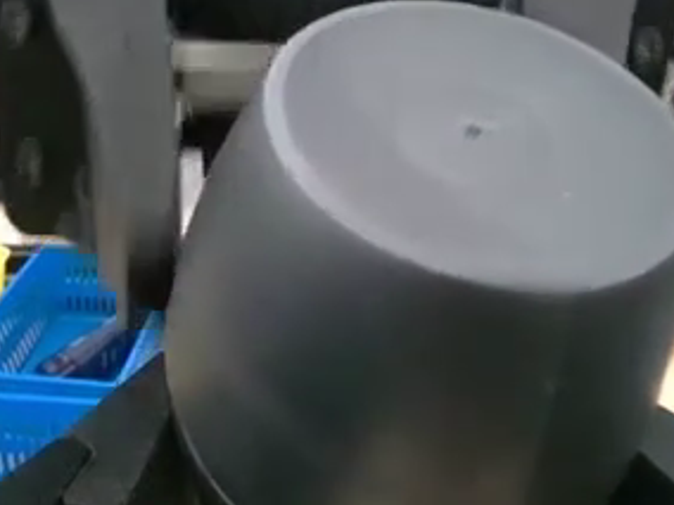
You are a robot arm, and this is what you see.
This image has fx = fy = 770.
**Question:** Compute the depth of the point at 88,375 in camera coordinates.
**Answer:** Around 18.5 in.

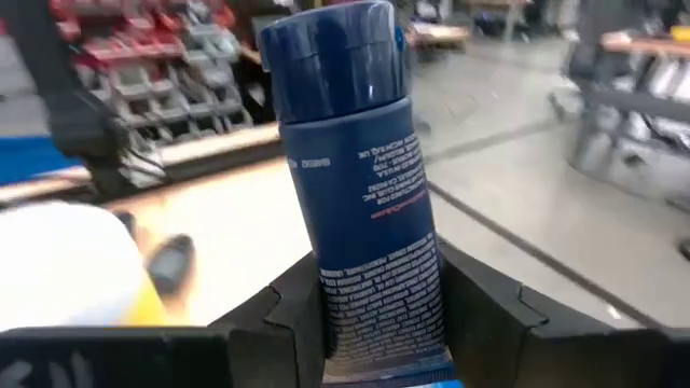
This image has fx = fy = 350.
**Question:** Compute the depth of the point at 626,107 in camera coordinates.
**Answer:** Around 83.6 in.

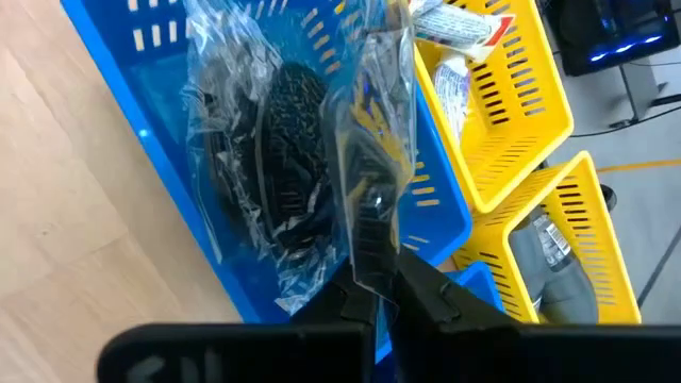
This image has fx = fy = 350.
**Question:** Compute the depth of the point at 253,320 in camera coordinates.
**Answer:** Around 4.6 in.

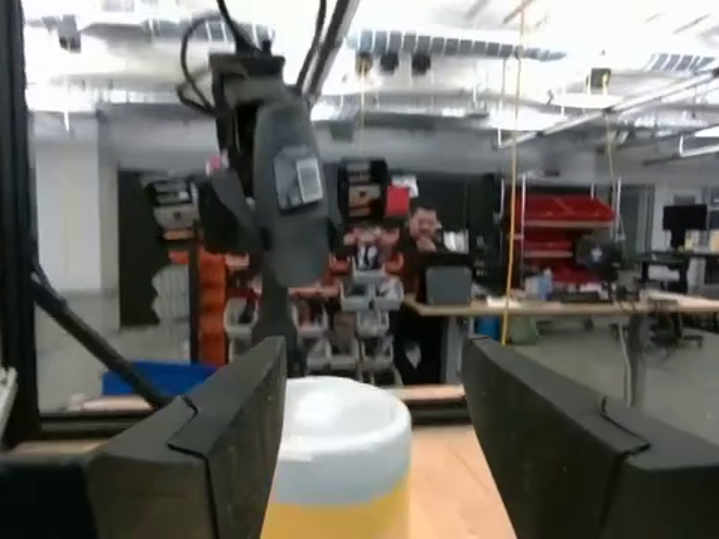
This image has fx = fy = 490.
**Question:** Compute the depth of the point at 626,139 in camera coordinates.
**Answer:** Around 216.0 in.

